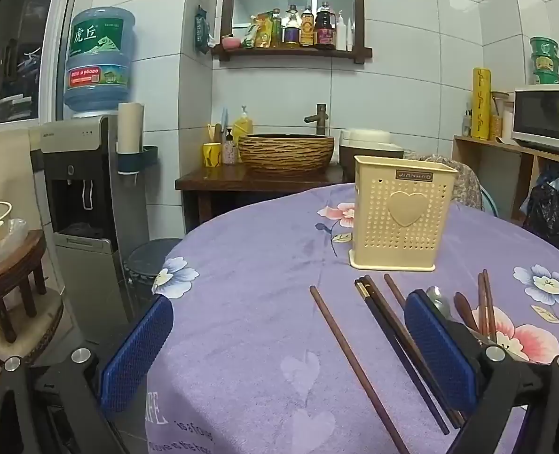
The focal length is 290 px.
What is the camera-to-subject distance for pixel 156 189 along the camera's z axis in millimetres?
1076

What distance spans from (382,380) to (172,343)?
0.653 ft

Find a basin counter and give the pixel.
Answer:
(282,159)

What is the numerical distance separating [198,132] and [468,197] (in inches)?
45.66

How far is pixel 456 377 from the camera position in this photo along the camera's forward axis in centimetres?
6.2

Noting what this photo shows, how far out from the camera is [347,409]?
19.0cm

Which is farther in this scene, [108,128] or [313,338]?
[108,128]

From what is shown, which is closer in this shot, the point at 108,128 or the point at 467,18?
the point at 108,128

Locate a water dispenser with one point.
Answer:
(90, 188)

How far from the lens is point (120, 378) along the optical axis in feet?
0.215

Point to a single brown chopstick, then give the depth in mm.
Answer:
[358, 371], 227 mm

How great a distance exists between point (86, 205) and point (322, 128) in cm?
103.7

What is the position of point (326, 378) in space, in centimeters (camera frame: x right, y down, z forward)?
(4.0, 13.1, 22.3)

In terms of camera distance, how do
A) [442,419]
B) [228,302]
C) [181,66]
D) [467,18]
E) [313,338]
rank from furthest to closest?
[467,18] → [181,66] → [228,302] → [313,338] → [442,419]

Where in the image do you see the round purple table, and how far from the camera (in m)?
[250,319], 0.298 m

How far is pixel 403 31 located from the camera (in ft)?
3.670

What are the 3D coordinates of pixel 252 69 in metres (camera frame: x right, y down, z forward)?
(-0.138, -0.763, 1.256)

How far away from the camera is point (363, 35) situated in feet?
3.698

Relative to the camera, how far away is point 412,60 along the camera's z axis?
117.2 centimetres

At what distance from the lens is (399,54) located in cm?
116.8

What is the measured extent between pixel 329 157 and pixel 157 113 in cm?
68.6

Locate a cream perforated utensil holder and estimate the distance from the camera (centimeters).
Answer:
(403,216), 36.4 centimeters
